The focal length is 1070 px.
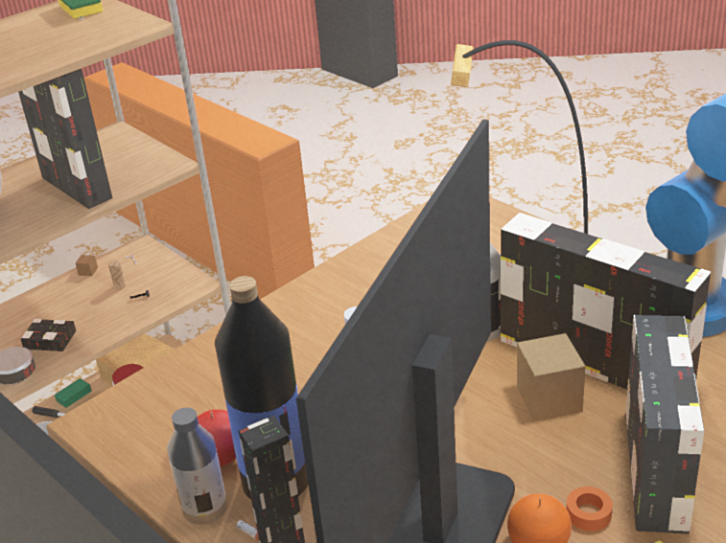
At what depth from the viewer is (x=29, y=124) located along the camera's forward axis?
2113 millimetres

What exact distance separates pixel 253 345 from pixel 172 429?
1.072 ft

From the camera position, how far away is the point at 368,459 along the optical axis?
1042 mm

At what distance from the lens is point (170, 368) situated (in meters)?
1.591

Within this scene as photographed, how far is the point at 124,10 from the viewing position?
2.104 metres

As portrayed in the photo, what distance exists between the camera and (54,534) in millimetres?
801

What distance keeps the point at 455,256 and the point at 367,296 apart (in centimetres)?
25.4

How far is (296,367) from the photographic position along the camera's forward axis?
1.571m

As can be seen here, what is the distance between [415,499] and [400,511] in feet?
0.524

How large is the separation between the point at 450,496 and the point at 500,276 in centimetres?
39.2

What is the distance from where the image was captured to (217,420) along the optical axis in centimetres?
138.5

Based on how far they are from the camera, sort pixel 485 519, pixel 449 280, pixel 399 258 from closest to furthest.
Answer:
pixel 399 258 → pixel 449 280 → pixel 485 519

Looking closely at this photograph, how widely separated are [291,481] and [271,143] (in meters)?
1.499

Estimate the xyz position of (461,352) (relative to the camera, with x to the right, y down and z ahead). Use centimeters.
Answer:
(12.0, 9.9, 130.4)

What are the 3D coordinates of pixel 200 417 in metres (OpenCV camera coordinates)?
(-0.211, 0.190, 1.397)

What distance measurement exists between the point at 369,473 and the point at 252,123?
5.790 ft

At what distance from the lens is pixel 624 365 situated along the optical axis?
145.8 cm

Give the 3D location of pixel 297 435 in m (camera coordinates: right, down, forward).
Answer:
(-0.080, 0.201, 1.316)

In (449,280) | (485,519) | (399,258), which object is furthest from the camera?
(485,519)

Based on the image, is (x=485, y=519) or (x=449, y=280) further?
(x=485, y=519)

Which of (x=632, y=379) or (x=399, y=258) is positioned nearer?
(x=399, y=258)

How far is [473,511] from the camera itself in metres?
1.304
